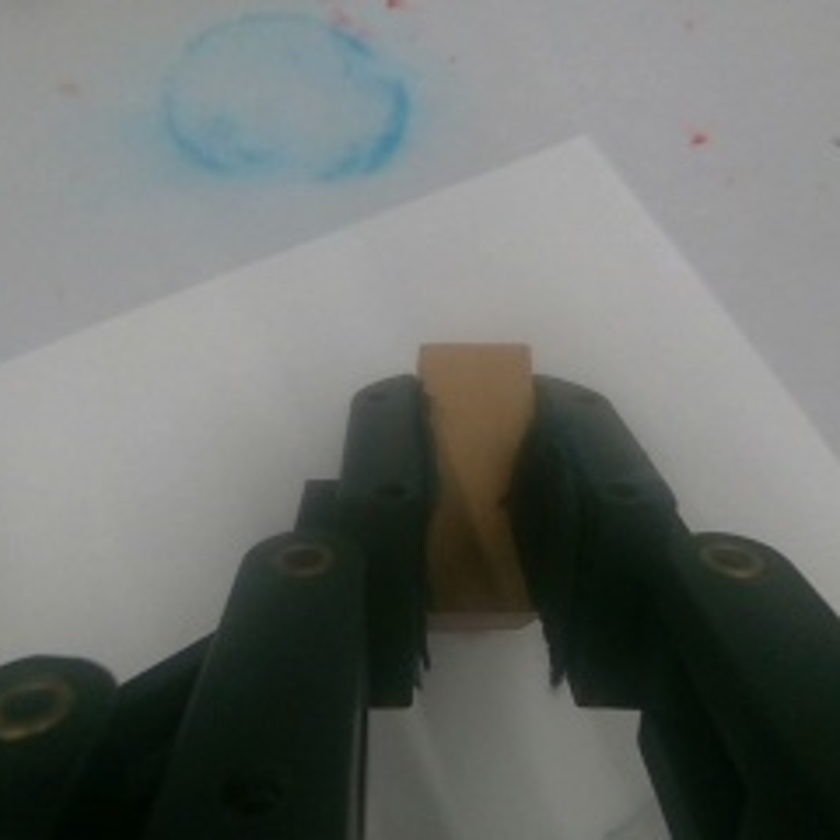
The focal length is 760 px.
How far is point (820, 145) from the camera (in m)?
0.161
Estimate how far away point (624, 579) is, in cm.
7.6
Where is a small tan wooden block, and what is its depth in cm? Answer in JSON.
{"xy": [470, 502], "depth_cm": 9.6}
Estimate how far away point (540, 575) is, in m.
0.088
